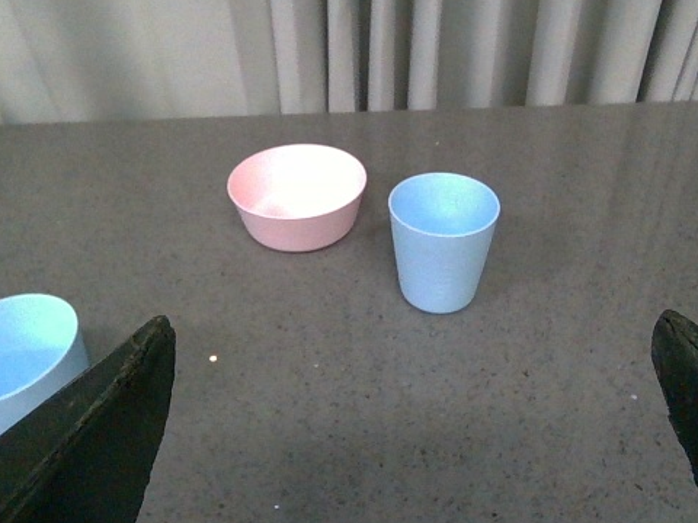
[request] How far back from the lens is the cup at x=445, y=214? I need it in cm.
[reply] About 44.8 cm
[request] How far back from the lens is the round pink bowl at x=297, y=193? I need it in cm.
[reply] About 56.0 cm
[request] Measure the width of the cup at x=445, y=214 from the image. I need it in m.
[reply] About 0.065 m
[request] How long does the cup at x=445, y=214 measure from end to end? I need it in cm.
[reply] About 10.4 cm
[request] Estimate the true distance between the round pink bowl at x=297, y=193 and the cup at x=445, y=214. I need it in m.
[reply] About 0.170 m
